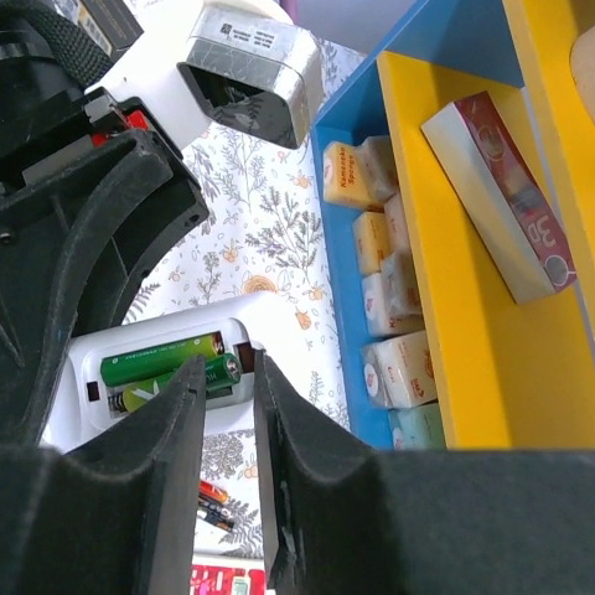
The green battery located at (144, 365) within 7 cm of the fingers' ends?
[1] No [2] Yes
2
